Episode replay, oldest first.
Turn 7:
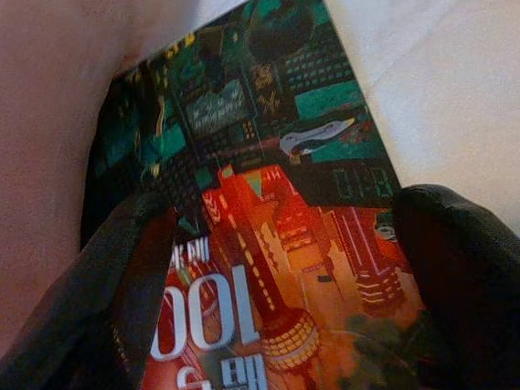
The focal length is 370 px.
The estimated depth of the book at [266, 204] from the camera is 12.8 cm.
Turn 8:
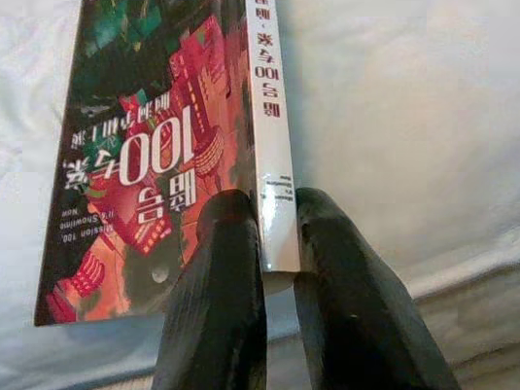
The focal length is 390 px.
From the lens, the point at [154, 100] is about 20.3 cm away.
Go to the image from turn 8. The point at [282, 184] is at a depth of 9.2 cm.
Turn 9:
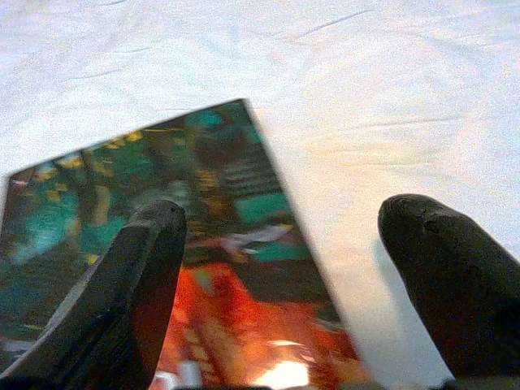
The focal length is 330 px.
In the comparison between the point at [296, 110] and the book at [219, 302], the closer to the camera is the book at [219, 302].
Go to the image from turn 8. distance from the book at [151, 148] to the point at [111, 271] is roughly 6.1 cm
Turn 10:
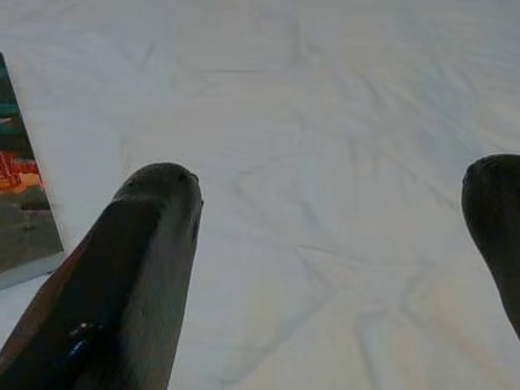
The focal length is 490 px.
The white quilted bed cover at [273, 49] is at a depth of 46.9 cm.
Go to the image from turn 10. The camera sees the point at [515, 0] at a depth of 71.5 cm.
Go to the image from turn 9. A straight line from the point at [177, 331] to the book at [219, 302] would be 1.9 cm long.
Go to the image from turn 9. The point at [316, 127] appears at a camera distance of 18.8 cm.
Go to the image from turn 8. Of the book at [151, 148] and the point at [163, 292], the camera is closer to the point at [163, 292].
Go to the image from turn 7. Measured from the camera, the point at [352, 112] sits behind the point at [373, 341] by 2.7 cm.
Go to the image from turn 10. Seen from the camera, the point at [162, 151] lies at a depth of 33.1 cm.
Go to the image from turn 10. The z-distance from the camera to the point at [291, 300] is 25.9 cm.
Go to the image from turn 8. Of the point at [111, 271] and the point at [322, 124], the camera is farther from the point at [322, 124].
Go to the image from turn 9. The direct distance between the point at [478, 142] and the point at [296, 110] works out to 9.6 cm.
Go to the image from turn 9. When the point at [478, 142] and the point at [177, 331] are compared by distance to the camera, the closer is the point at [177, 331].
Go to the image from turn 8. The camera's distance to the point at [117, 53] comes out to 22.6 cm.
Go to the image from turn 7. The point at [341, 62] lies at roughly 13.6 cm from the camera.
